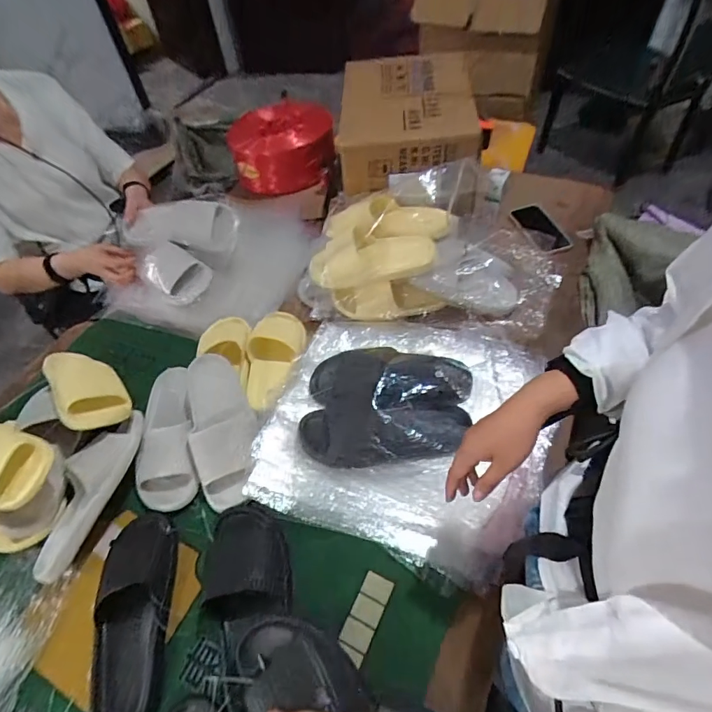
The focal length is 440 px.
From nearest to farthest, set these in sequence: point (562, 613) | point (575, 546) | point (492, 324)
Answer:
point (562, 613)
point (575, 546)
point (492, 324)

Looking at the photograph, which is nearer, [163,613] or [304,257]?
[163,613]

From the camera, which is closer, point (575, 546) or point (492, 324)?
point (575, 546)

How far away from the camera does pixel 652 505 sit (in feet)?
0.78

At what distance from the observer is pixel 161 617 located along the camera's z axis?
1.839ft

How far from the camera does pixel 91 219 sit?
1.01 m

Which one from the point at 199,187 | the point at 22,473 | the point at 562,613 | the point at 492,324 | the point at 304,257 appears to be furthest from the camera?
the point at 199,187

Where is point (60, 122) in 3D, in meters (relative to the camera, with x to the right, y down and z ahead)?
(-0.658, -0.520, 0.982)

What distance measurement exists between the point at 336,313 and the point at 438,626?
0.54m

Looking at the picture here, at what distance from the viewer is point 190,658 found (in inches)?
22.34

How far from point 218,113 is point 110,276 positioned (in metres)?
1.53

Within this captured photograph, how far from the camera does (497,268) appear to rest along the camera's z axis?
0.84 meters

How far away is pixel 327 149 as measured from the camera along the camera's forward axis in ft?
3.42

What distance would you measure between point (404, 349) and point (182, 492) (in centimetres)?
43.1

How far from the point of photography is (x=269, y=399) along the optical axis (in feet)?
2.45

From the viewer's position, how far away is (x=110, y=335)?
85.6 cm

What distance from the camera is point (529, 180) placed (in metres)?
1.01

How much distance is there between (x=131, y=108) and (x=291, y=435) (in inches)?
85.49

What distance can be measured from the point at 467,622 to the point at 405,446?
0.24 meters

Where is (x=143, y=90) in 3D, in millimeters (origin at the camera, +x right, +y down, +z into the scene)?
(-1025, -1277, 2121)

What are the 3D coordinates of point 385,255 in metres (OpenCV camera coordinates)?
(0.054, -0.182, 0.801)

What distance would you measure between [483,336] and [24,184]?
1000 millimetres

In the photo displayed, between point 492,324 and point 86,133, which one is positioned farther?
point 86,133
